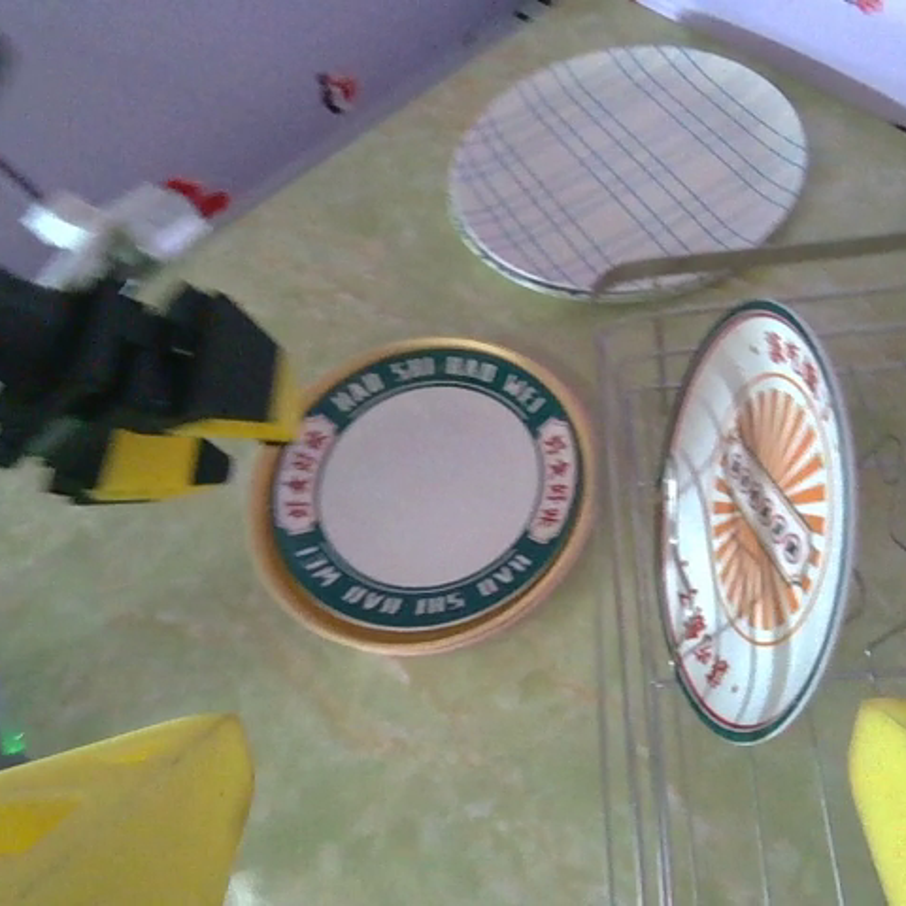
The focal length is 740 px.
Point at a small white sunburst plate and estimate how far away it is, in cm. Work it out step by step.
Position in the image: (759, 508)
Endpoints: (756, 302), (756, 740)
Size in pixels = 740 - 302 = 438 px
Real size ≈ 17.1 cm
Depth = focal length * real size / size in pixels = 740 * 17.1 / 438 = 28.9 cm
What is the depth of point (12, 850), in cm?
6.7
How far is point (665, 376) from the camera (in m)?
0.46
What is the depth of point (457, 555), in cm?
40.7
